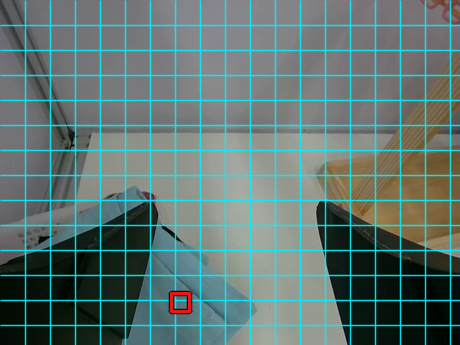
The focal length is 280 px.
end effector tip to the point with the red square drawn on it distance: 20 cm
